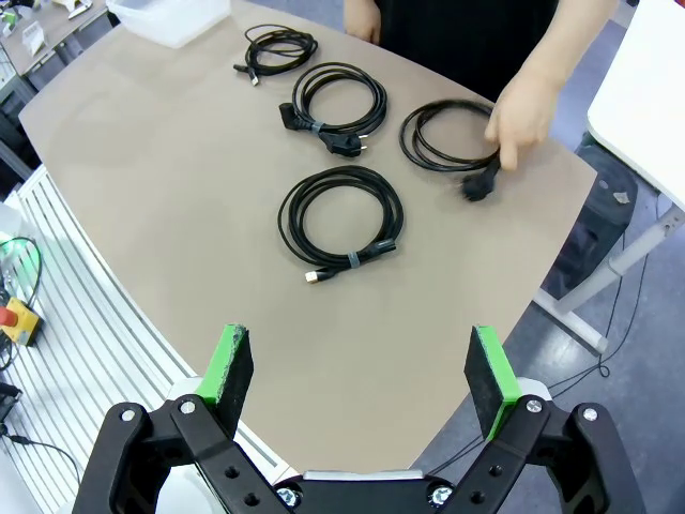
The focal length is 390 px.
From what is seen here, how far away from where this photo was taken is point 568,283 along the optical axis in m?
1.321

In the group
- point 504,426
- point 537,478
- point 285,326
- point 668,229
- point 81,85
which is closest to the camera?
point 504,426

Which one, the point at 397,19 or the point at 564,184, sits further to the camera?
the point at 397,19

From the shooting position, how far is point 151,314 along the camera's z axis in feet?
1.560

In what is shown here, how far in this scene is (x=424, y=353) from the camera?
1.423ft

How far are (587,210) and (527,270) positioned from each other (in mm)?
768

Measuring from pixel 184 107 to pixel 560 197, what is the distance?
64.6 centimetres

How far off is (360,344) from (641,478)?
1476 mm

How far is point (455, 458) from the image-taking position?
1.186 meters

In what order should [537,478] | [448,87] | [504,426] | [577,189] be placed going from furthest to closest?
[537,478], [448,87], [577,189], [504,426]

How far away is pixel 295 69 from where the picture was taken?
24.97 inches

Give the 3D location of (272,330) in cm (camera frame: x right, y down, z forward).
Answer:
(-8.6, 7.7, 45.7)

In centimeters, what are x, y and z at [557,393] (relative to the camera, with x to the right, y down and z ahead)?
(77.0, 46.0, 120.1)

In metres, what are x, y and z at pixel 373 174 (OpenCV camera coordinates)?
(0.039, -0.126, 0.517)

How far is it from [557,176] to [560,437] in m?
0.536

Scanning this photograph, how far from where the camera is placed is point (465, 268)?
469 millimetres

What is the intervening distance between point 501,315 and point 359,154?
0.956 ft

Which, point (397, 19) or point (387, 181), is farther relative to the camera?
point (397, 19)

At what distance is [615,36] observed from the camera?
79.67 inches

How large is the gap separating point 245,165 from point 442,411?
0.434m

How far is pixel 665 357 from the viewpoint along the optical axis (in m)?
1.183

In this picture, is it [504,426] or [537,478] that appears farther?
[537,478]

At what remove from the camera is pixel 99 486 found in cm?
6.3
